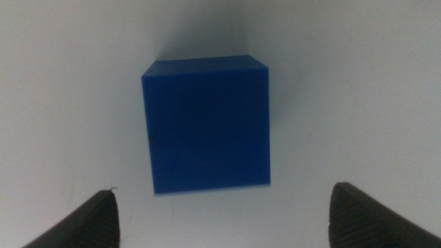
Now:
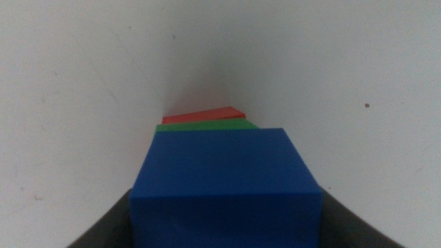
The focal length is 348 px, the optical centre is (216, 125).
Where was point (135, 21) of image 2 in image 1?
out of view
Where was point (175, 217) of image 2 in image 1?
moved
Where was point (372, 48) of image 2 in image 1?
out of view
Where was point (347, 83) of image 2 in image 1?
out of view
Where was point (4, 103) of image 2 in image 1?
out of view
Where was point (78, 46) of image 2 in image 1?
out of view
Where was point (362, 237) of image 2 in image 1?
on the gripper
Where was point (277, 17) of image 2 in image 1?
out of view
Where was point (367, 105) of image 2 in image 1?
out of view
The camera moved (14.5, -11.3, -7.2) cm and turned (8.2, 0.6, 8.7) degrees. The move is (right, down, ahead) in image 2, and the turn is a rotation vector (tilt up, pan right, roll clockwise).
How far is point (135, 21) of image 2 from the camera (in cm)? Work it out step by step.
Match in image 1: out of view, so can't triangulate
Depth ≈ 23.2 cm
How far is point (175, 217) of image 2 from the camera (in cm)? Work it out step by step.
Match in image 1: it moved, so can't triangulate
Depth ≈ 9.4 cm
